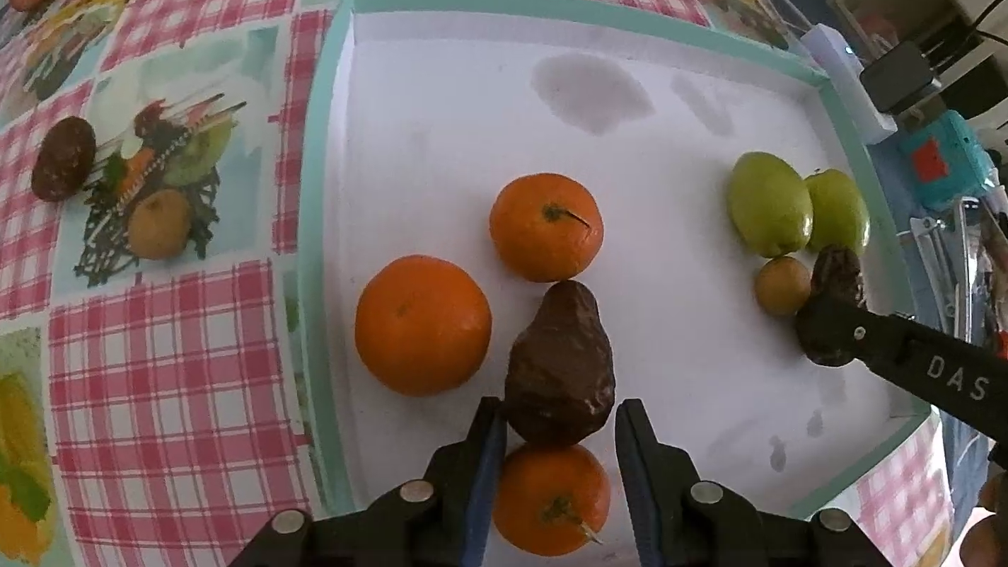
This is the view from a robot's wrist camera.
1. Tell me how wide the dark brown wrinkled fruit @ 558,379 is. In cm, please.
2.7 cm
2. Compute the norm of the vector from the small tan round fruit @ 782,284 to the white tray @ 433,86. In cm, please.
17.0 cm
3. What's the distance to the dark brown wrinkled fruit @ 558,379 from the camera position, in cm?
10.5 cm
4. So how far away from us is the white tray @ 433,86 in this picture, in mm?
160 mm
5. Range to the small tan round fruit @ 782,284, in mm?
171 mm
